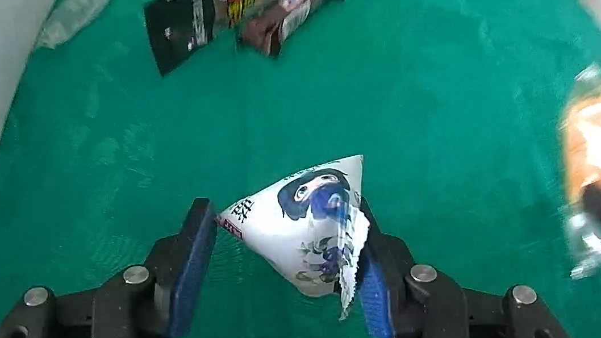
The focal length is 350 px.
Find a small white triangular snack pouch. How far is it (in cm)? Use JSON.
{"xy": [306, 223], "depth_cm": 9.7}
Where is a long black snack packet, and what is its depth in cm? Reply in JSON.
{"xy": [186, 18], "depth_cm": 17.8}
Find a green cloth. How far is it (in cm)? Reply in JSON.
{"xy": [448, 59], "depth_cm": 25.0}
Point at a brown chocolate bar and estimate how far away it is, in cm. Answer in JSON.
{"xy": [271, 25], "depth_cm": 20.9}
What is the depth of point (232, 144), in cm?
17.3
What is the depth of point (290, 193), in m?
0.104
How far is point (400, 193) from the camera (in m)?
0.174
